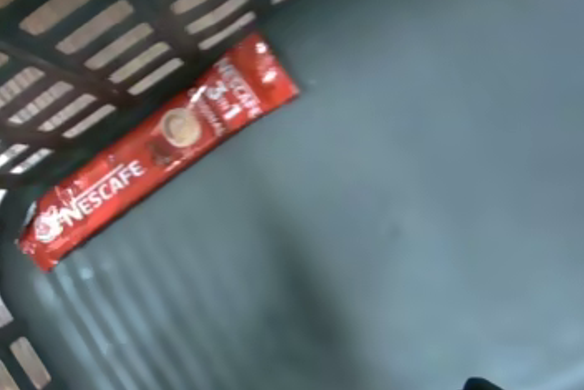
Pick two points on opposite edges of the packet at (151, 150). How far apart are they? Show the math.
Real size ≈ 15.5 cm
Endpoints: (18, 245), (277, 62)
Size in pixels = √((277 - 18)² + (245 - 62)²) = 317 px
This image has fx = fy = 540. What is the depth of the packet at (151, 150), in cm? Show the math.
Depth = focal length · real size / size in pixels = 540 · 15.5 / 317 = 26.4 cm
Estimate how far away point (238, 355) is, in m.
0.274
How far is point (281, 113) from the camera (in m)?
0.256
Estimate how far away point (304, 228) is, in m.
0.262
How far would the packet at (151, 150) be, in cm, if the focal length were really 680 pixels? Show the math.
Depth = focal length · real size / size in pixels = 680 · 15.5 / 317 = 33.2 cm
